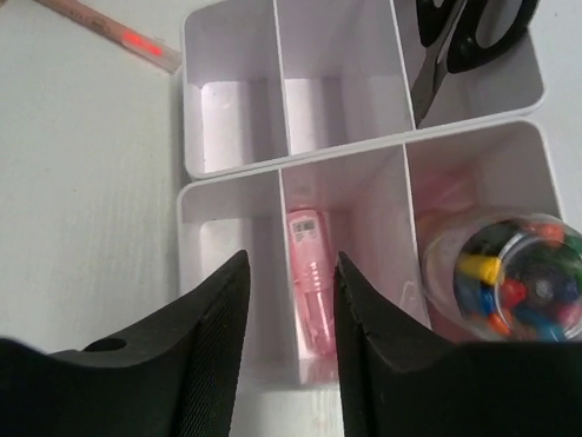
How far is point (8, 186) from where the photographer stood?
0.285m

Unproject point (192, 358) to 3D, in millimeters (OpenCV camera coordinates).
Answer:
(-16, 23, 78)

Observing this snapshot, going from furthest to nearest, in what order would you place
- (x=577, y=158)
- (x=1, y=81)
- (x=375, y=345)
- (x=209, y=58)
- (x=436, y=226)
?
(x=577, y=158)
(x=1, y=81)
(x=209, y=58)
(x=436, y=226)
(x=375, y=345)

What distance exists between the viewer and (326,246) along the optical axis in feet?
0.909

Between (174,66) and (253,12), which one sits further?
(174,66)

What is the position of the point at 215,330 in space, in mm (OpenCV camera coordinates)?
(-15, 23, 95)

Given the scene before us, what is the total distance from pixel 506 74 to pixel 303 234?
0.455 ft

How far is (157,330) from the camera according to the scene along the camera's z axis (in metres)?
0.086

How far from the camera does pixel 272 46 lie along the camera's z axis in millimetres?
237

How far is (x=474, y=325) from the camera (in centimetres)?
14.6

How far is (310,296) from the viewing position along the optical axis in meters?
0.269

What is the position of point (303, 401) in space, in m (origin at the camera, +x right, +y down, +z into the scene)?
(0.007, 0.107, 0.270)

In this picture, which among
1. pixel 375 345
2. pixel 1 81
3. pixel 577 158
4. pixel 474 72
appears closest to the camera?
pixel 375 345

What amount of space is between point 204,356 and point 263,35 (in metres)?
0.215

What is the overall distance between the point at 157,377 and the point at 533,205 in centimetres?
16.2

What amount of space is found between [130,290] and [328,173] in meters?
0.143

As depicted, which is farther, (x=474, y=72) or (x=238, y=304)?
(x=474, y=72)

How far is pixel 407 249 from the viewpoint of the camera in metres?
0.187

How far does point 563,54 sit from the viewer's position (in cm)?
33.8

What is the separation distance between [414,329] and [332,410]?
0.677ft

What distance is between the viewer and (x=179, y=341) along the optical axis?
3.17 inches

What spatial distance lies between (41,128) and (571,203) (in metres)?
0.356

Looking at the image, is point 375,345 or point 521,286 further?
point 521,286
